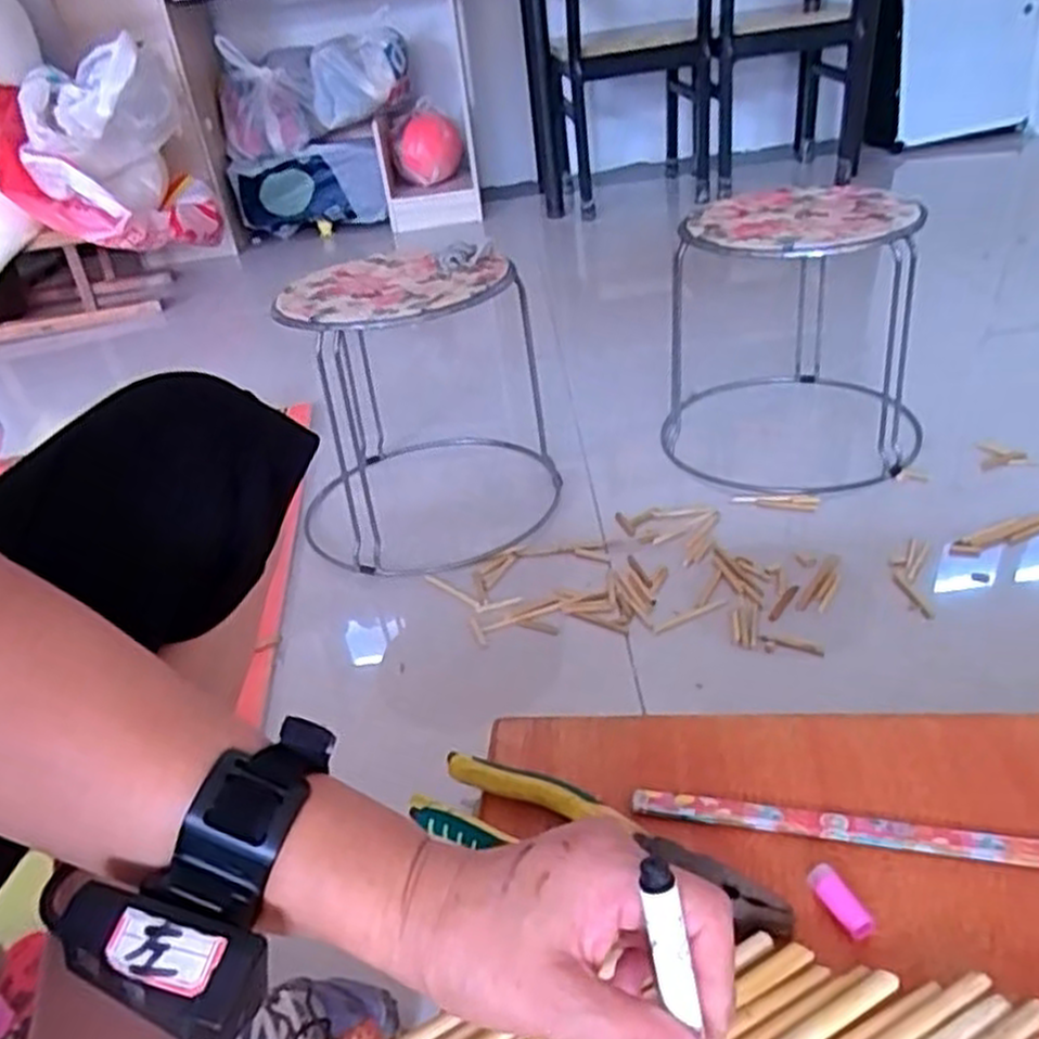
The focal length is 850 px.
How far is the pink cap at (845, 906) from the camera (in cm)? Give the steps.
Opposite edges: (813, 867), (869, 936)
Physical size ≈ 4.0 cm
Apparent size = √((869 - 813)² + (936 - 867)²) = 89 px
Distance from the camera = focal length × physical size / apparent size = 850 × 4.0 / 89 = 38.2 cm
